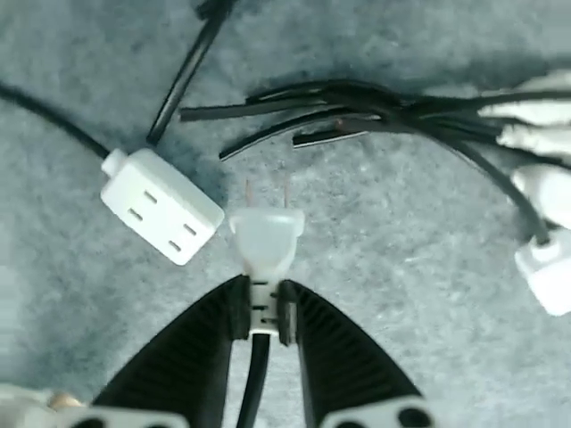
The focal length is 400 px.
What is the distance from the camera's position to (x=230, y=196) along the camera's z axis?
7.67 inches

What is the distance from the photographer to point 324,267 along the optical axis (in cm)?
21.1

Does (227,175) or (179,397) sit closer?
(179,397)

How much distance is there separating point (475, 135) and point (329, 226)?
0.077 metres

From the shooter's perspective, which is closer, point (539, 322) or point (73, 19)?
point (73, 19)

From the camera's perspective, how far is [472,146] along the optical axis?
184 millimetres

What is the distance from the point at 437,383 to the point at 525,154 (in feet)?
0.478

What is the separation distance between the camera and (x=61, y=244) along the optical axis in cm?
20.6

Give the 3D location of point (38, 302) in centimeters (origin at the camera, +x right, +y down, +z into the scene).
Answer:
(-14.0, 4.8, 22.0)

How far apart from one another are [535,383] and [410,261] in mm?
124

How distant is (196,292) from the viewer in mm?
218

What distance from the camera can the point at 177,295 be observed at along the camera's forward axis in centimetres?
21.9

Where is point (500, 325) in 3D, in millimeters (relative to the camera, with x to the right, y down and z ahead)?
(116, 63, 228)

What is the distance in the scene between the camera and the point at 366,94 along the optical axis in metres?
0.170

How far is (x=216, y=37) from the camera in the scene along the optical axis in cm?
16.6

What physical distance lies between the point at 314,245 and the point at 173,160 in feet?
0.263

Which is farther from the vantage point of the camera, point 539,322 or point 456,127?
point 539,322

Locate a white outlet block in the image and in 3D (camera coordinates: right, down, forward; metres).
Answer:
[160,214], at (-0.060, 0.000, 0.179)
